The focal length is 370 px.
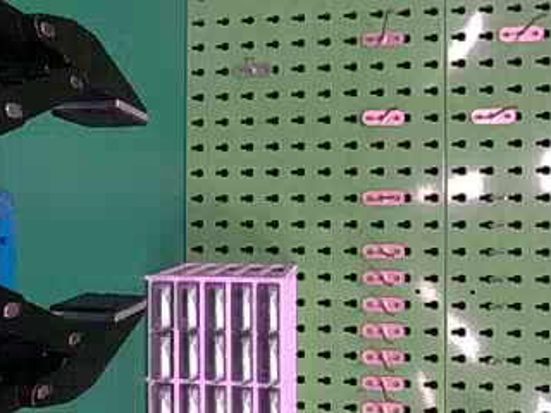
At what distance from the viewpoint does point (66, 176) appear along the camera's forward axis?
432 mm

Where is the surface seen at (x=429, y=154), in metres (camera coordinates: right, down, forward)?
(0.284, -0.097, 0.663)

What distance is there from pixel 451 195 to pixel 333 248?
23.8cm

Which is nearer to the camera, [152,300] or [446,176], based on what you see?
[152,300]

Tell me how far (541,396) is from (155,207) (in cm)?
75.7

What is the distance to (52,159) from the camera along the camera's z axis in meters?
0.414

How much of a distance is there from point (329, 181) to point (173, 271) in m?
0.319

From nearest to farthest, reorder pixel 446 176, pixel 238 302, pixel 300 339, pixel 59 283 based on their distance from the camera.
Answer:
pixel 59 283 < pixel 238 302 < pixel 446 176 < pixel 300 339

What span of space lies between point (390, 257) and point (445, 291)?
0.386 ft

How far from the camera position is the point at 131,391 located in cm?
55.6

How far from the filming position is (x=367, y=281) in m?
0.680

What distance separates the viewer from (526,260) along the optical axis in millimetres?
633

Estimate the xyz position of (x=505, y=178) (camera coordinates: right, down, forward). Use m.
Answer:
(0.417, -0.052, 0.640)

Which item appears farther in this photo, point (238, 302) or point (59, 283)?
point (238, 302)

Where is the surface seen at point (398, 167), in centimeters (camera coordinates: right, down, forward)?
(22.8, -7.2, 67.2)

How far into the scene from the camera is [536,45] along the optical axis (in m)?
0.631

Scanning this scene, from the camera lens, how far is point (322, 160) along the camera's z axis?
0.696 meters

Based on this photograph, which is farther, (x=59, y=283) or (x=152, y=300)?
(x=152, y=300)

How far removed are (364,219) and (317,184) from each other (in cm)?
10.8

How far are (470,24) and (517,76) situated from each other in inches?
4.98

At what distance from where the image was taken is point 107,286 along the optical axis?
1.655 feet

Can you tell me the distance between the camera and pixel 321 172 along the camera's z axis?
0.714 m

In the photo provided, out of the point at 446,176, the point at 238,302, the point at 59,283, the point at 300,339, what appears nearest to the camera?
the point at 59,283
